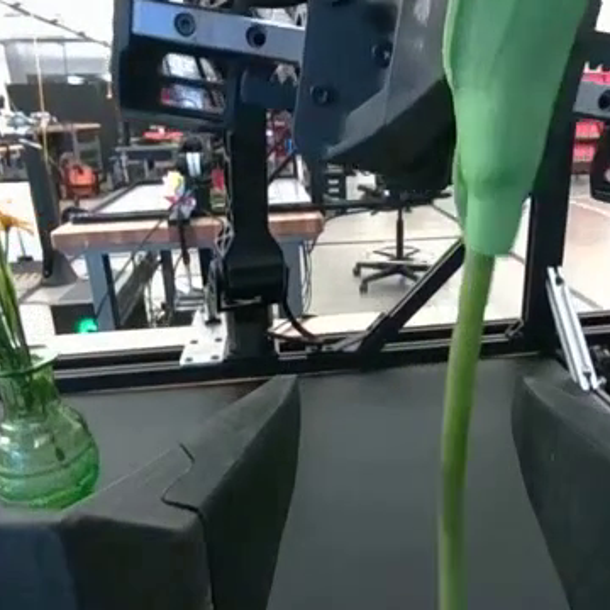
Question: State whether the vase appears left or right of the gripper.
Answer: left

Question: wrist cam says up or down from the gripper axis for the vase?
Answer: down

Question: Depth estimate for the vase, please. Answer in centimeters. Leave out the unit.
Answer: 39.6

